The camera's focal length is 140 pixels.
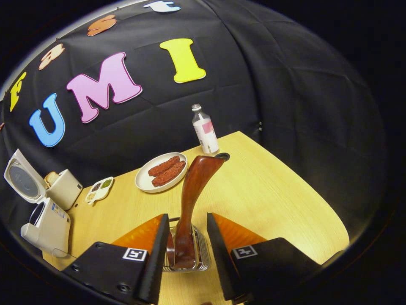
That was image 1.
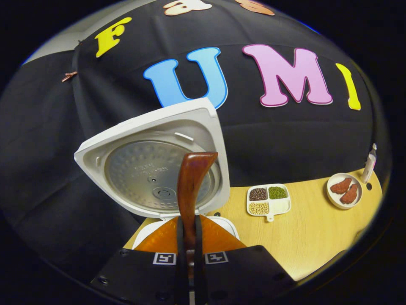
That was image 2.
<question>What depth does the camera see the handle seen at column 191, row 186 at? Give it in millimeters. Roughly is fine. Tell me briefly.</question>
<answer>About 103mm from the camera.</answer>
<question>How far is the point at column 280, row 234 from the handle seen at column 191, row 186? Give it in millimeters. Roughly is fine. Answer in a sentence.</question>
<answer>They're about 371mm apart.</answer>
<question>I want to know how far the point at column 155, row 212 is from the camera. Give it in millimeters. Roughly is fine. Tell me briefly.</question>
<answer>240mm, roughly.</answer>
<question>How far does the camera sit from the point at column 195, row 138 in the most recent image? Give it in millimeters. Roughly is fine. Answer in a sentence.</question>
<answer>The depth is 146mm.</answer>
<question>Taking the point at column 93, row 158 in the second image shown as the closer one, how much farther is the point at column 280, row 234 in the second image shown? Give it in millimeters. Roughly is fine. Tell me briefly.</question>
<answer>127mm more distance.</answer>
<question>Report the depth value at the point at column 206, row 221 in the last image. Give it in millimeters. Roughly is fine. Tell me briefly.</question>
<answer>116mm, roughly.</answer>
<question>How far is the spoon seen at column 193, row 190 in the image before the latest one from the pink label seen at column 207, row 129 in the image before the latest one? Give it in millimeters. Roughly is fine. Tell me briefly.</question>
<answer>Close to 294mm.</answer>
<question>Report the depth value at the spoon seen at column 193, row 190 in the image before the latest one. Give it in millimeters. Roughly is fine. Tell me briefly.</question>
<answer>Depth: 129mm.</answer>
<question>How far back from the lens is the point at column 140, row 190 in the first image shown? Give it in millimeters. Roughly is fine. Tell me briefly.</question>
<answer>Estimated at 384mm.</answer>
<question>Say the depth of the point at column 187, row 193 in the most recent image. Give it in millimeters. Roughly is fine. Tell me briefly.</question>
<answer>Depth: 104mm.</answer>
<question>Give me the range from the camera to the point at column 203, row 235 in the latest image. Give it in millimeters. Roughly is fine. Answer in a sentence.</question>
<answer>I'd estimate 91mm.</answer>
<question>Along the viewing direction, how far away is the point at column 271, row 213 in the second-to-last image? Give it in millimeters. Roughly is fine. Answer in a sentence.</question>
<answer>I'd say 203mm.</answer>
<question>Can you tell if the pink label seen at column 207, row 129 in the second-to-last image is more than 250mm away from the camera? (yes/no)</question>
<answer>Yes</answer>
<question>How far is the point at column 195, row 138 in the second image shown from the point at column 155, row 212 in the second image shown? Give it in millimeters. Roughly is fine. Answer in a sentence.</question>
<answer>That's roughly 202mm.</answer>
